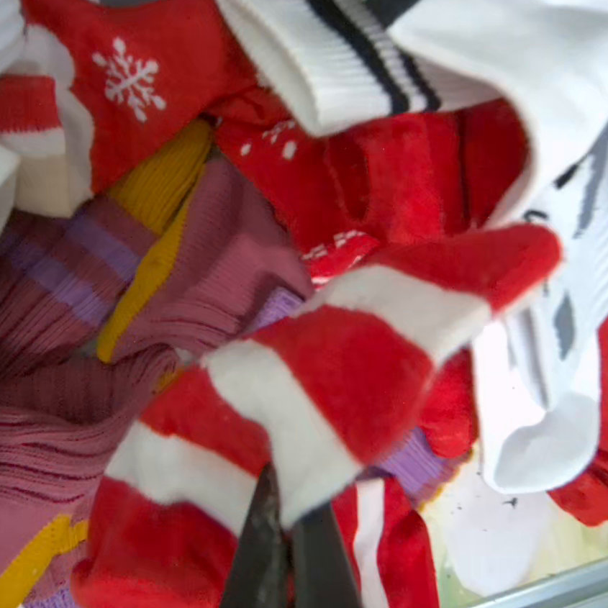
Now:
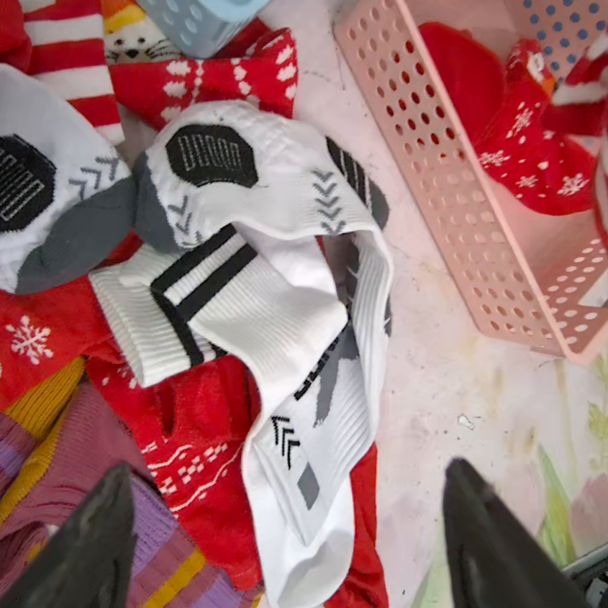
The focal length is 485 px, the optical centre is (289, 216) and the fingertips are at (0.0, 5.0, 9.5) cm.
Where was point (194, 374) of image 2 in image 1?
[393, 131]
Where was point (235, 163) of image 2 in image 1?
out of view
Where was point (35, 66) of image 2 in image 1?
out of view
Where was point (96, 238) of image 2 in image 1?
out of view
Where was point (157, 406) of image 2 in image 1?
[337, 177]
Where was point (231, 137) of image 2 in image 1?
out of view
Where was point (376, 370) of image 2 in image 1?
out of view
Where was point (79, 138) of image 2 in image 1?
out of view
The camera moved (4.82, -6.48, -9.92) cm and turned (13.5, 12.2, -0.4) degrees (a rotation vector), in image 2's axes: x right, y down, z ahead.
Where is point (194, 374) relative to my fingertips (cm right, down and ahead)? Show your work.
Same point in image 1: (393, 131)
Lens distortion: small, but non-square pixels can throw off triangulation
Estimated depth ≈ 24.9 cm
Right of the camera ≈ -4.9 cm
Down from the camera ≈ 7.6 cm
Offset = (right, down, depth) - fingertips = (-4.9, 7.6, 24.9) - (0.0, 5.0, 9.5) = (-4.9, 2.6, 15.4) cm
If I closed now, would that point be between the fingertips? no
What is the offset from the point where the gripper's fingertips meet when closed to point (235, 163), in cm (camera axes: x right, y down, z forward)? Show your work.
Same point in image 1: out of view, so can't triangulate
Estimated depth ≈ 26.5 cm
Right of the camera ≈ -2.9 cm
Down from the camera ≈ -2.7 cm
Offset = (right, down, depth) - fingertips = (-2.9, -2.7, 26.5) - (0.0, 5.0, 9.5) = (-2.9, -7.7, 17.0) cm
If I closed now, would that point be between the fingertips? no
